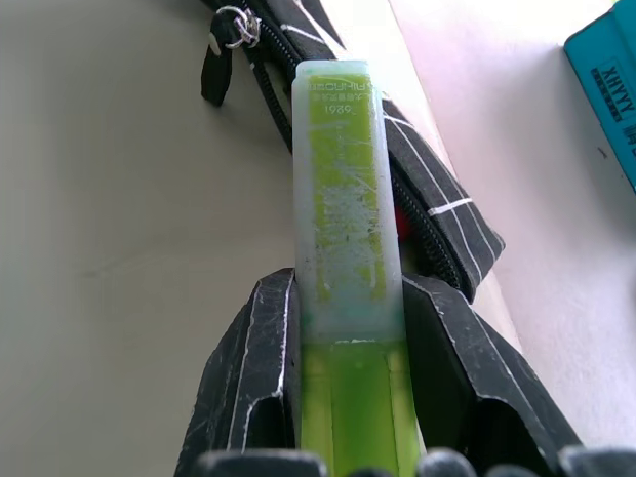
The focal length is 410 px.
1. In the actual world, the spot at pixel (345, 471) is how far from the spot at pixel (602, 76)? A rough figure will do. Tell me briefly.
331 millimeters
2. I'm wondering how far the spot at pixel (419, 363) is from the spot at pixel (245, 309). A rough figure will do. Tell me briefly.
Around 34 millimeters.
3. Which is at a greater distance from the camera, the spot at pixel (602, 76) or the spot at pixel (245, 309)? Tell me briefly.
The spot at pixel (602, 76) is the farther one.
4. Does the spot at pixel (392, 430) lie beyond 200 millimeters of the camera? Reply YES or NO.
NO
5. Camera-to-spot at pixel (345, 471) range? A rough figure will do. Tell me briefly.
It's roughly 75 millimeters from the lens.
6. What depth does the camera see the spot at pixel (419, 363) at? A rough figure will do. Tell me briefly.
Around 75 millimeters.
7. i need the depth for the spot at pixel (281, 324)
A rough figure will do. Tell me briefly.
Around 68 millimeters.
